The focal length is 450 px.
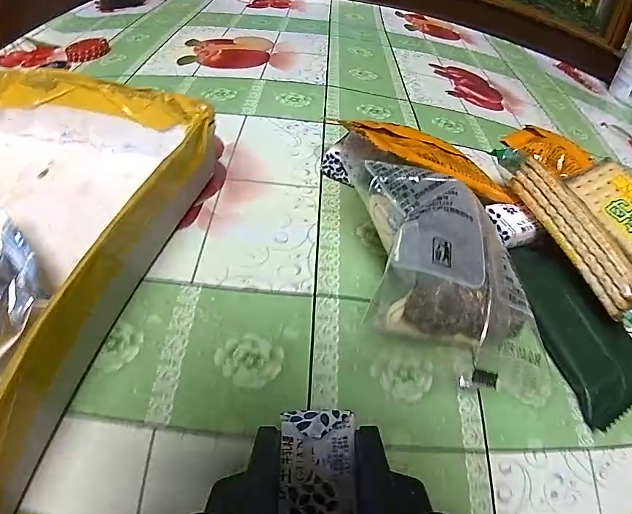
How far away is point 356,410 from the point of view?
0.134 m

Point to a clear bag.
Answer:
(440, 262)

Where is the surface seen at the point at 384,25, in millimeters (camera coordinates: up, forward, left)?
(264, 458, -75)

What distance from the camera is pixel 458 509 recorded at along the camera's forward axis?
0.113m

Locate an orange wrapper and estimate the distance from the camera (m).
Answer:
(426, 152), 0.179 m

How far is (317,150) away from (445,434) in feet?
0.527

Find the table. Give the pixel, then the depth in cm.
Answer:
[207, 342], 14.5 cm

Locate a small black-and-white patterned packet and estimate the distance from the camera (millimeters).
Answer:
(318, 473), 103 millimeters

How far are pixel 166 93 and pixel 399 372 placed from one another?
0.156m

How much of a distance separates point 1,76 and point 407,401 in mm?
265

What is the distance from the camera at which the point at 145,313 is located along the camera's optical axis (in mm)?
149

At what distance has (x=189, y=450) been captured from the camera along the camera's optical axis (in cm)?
11.8

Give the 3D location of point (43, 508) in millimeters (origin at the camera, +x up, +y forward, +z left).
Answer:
(-68, 96, 79)

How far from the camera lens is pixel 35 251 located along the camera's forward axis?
16.1cm

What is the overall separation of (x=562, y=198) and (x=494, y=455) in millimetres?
118

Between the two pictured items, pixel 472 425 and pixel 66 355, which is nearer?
pixel 66 355

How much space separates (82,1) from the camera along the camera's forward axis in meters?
0.983

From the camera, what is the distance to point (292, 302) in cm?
16.2

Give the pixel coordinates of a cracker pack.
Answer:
[615, 232]

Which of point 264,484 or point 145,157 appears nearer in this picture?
point 264,484

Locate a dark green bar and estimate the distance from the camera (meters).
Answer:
(586,342), 0.157 meters

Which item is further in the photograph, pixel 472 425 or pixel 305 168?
pixel 305 168

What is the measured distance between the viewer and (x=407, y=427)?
0.433ft
